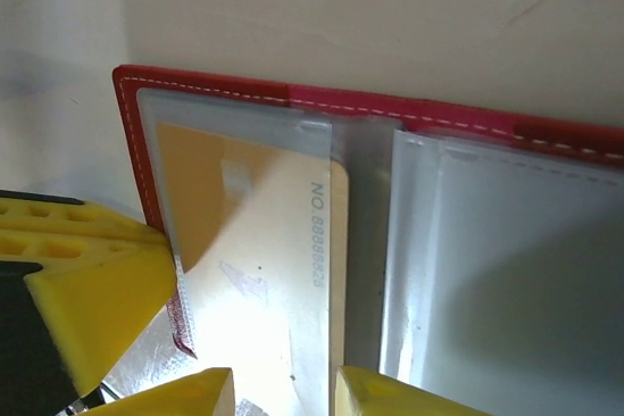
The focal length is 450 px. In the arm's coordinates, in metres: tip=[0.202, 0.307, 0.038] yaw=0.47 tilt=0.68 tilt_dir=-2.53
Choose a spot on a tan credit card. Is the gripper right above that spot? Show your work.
Tan credit card: at (269, 308)
Going straight down, the gripper lands at: (326, 348)
Gap right in the picture: about -0.017 m
Gap up in the picture: about 0.002 m
Picture right, in the arm's axes = (cos(yaw), sin(yaw)) = (cos(0.47), sin(0.47)) = (0.892, 0.453)
Picture up, in the arm's axes = (-sin(yaw), cos(yaw)) = (-0.453, 0.892)
Move = gap right * picture right + gap up * picture up = -0.017 * (0.892, 0.453) + 0.002 * (-0.453, 0.892) = (-0.016, -0.006) m
Target = tip + move = (0.202, 0.307) + (-0.016, -0.006) = (0.186, 0.301) m
Distance to move = sqrt((-0.016)^2 + (-0.006)^2) = 0.017 m
Lined up (within 0.02 m)? 0.017 < 0.02, so yes
